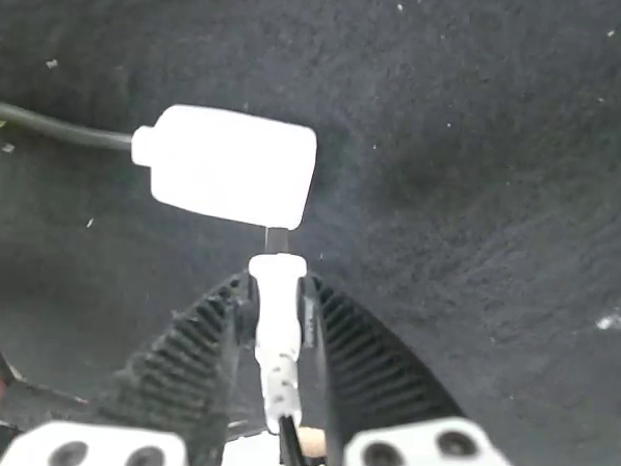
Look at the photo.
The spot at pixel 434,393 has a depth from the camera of 87mm.
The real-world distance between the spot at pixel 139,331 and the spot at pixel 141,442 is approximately 154mm.
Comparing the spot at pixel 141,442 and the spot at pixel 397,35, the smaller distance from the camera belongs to the spot at pixel 141,442.
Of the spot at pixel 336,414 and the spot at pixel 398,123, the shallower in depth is the spot at pixel 336,414.
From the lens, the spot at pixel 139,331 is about 219mm away.
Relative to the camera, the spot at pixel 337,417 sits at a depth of 83mm.
